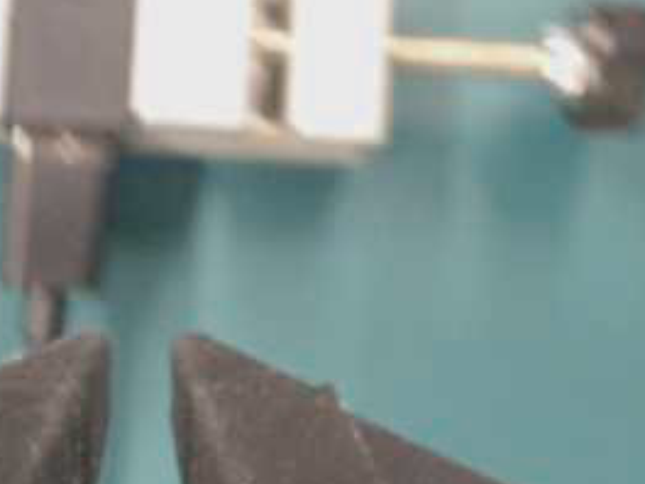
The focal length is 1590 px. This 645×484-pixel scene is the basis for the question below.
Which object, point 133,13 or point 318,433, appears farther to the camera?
point 133,13

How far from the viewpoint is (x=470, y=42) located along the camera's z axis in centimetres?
26.7

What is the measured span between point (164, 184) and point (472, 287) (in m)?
0.052

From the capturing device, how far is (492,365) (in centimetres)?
25.7

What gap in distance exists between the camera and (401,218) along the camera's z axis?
25.9 cm

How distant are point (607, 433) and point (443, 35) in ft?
0.228

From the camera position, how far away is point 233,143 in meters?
0.242

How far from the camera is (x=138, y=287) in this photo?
24.9 cm

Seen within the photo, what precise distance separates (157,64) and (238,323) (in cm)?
4.5

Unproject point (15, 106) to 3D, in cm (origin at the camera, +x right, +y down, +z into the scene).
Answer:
(-4.4, -1.9, 22.5)

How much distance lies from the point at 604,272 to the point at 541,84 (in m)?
0.033

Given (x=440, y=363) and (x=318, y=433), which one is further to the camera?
(x=440, y=363)

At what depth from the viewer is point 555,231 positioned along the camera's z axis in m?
0.264

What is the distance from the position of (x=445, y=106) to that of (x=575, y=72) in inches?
0.94

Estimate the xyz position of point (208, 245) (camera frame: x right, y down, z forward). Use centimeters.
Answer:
(-1.8, 0.1, 25.2)

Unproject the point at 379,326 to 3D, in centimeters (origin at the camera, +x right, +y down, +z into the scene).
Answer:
(0.9, 1.3, 25.5)

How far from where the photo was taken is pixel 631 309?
10.36 inches

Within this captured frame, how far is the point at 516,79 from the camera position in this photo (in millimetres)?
268

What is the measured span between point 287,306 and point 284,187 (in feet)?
0.064

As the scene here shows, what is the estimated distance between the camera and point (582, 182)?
0.266 meters
